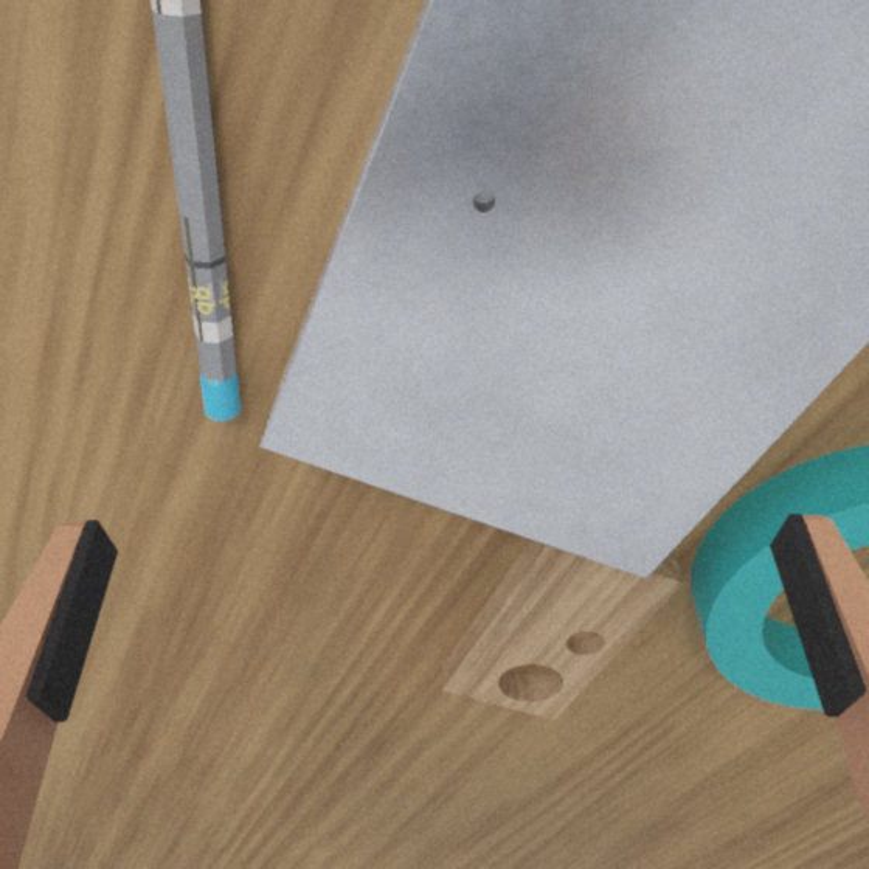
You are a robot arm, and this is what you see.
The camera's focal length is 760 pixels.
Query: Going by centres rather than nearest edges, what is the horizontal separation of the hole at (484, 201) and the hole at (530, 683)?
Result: 21 centimetres
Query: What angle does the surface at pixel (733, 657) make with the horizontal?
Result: 0°
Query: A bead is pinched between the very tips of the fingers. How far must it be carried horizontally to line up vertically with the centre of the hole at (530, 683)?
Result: 19 centimetres
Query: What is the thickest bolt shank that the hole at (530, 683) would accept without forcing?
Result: 3 centimetres
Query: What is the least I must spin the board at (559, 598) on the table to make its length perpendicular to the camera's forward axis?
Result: 68°
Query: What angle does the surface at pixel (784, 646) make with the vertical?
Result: 0°
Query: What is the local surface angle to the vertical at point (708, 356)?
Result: 90°
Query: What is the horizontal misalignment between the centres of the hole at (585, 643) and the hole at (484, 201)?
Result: 19 centimetres
